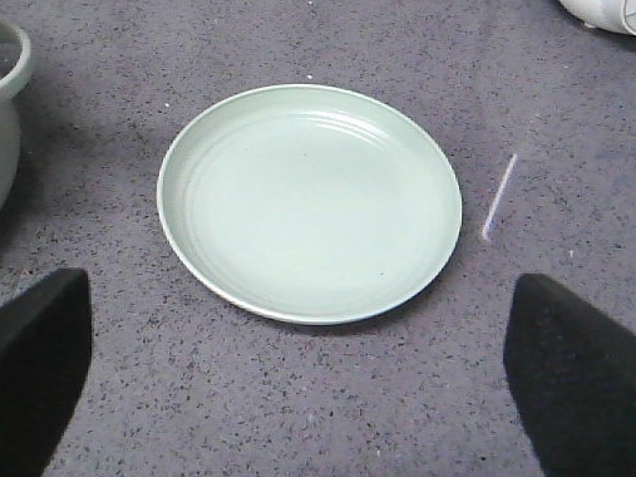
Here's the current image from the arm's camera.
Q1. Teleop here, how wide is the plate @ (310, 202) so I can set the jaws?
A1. 193 mm

